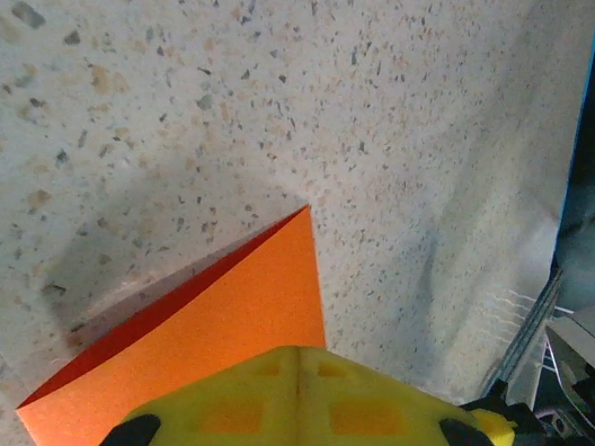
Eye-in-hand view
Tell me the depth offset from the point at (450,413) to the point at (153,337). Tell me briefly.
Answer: Roughly 4.2 cm farther from the camera.
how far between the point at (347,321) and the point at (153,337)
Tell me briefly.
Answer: Straight line: 9.7 cm.
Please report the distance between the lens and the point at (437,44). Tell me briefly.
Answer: About 18.5 cm from the camera.
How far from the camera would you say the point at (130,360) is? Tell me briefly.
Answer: Around 10.4 cm.
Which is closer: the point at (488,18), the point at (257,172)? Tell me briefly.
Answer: That would be the point at (257,172).
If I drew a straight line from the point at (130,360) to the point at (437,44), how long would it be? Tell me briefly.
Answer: ~16.8 cm
